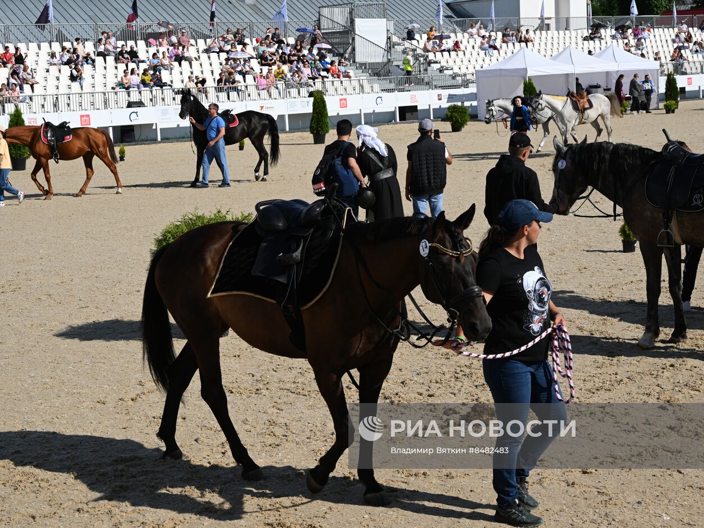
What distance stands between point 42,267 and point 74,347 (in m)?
4.03

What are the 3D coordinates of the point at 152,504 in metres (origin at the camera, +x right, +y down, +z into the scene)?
(-1.16, 1.40, 4.85)

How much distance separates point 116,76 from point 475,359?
26711mm

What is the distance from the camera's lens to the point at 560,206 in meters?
8.14

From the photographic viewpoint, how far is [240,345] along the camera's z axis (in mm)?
8066

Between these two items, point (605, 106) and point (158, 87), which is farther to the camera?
point (158, 87)

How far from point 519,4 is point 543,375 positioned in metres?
53.6

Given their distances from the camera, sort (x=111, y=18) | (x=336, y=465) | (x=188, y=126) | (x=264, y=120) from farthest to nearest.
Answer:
(x=111, y=18), (x=188, y=126), (x=264, y=120), (x=336, y=465)

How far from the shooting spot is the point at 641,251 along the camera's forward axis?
7.59 meters

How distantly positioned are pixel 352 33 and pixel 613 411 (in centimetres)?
3793

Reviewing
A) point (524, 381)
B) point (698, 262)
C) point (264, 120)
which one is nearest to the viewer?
point (524, 381)

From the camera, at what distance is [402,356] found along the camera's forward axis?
24.8 ft

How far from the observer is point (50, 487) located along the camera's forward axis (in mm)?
5113

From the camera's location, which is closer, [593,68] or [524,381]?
[524,381]

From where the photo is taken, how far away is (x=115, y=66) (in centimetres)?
3184

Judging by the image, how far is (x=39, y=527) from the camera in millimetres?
4598

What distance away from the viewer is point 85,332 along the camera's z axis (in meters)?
8.58

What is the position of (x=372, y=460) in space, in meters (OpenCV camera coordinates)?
(0.13, 1.22, 5.21)

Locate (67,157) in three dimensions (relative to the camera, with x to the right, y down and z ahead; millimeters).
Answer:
(-5985, -2242, 17521)

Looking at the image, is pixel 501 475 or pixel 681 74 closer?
pixel 501 475

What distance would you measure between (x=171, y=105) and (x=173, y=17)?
15655 mm

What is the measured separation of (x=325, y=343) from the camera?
4.61 meters

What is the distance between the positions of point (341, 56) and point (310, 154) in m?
18.9
